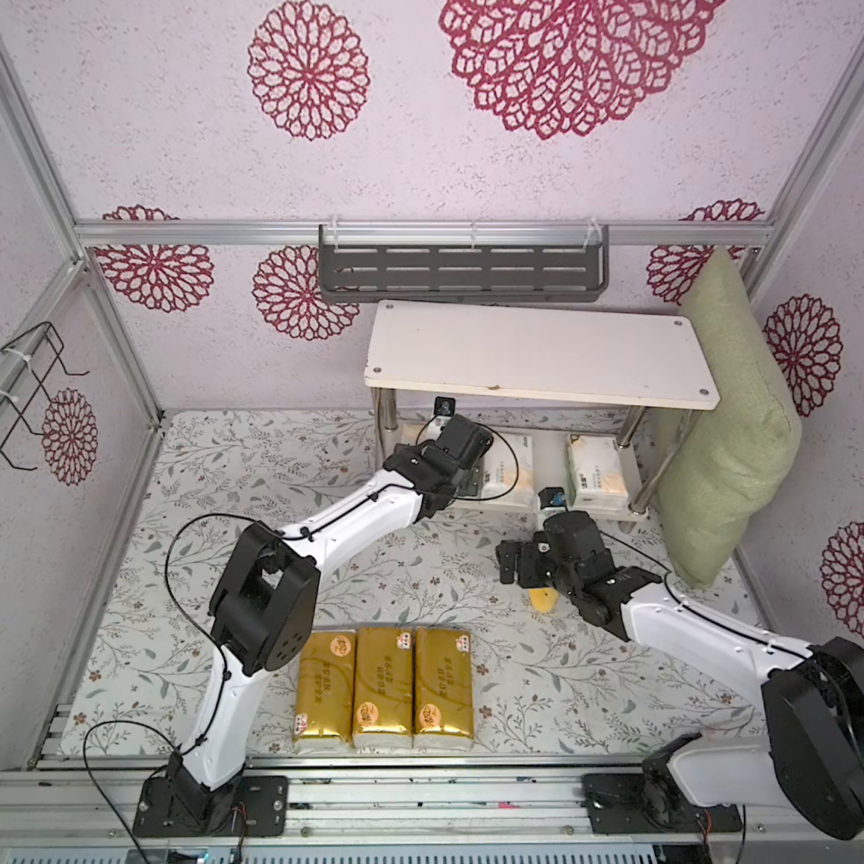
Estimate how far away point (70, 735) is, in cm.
82.1
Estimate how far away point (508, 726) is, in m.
0.823
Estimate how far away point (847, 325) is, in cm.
83.7
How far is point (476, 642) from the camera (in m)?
0.909
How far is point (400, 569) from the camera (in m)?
0.994
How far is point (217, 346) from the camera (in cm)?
114.8
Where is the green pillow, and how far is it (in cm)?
(724, 461), 77.5 cm
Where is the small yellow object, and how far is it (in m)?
(544, 600), 0.929 m
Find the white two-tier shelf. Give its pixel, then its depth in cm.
(597, 357), 83.8 cm
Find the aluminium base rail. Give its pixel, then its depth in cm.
(434, 790), 78.5 cm
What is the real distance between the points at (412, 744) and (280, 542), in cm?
41.8
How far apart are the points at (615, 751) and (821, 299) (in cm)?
77.1
